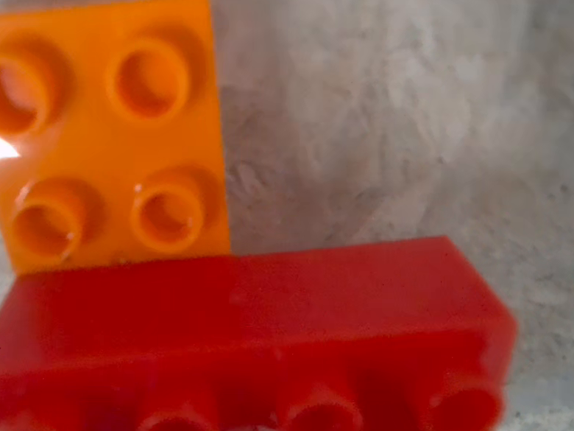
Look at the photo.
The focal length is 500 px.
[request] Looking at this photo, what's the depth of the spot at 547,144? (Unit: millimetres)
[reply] 94 millimetres
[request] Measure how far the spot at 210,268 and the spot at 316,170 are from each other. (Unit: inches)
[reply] 1.1 inches
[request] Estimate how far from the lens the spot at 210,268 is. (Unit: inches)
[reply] 2.9 inches
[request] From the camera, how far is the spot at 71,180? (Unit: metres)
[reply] 0.066 metres
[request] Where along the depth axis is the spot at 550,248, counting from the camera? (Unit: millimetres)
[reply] 105 millimetres
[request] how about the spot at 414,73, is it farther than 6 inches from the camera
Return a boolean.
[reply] false
